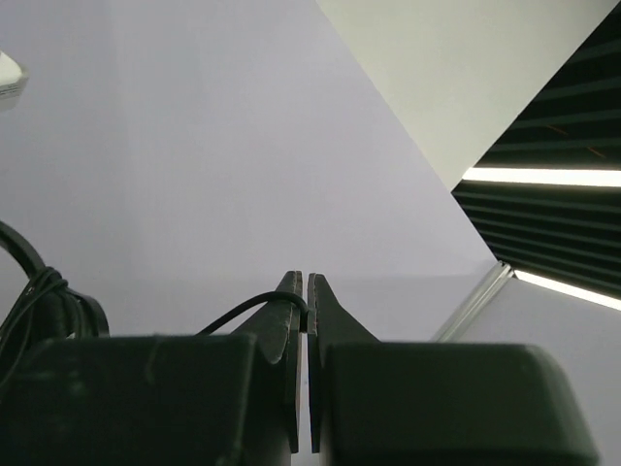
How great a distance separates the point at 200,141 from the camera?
62.2 centimetres

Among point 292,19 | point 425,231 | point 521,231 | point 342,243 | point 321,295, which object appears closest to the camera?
point 321,295

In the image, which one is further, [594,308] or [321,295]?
[594,308]

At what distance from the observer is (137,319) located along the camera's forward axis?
62.7 cm

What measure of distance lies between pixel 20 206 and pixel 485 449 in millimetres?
676

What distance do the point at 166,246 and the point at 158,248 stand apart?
0.012 metres

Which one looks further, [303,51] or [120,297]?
[303,51]

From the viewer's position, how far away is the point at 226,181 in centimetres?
64.7

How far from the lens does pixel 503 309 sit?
81.3cm

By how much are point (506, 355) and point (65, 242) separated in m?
0.665

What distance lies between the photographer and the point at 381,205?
752 mm

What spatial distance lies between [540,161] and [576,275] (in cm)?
81.0

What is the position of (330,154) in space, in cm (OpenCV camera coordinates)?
(3.4, -14.3, 70.3)

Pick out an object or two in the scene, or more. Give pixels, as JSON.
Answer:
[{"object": "thin black cable", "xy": [242, 309]}]

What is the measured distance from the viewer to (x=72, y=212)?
1.867 ft

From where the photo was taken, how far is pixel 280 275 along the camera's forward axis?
70.8 centimetres

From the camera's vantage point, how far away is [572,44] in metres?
0.975

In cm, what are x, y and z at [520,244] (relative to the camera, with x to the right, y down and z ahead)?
(127.6, 7.1, 231.0)
